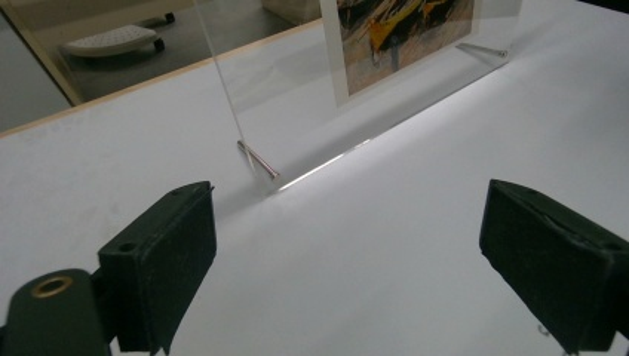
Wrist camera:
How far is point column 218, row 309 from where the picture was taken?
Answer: Around 19.8 cm.
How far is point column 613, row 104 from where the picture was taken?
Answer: Around 31.6 cm.
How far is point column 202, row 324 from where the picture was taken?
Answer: Around 19.2 cm.
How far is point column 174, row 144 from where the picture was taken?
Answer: Around 29.9 cm.
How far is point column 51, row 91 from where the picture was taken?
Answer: Around 111.9 cm.
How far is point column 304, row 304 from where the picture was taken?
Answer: Around 19.7 cm.
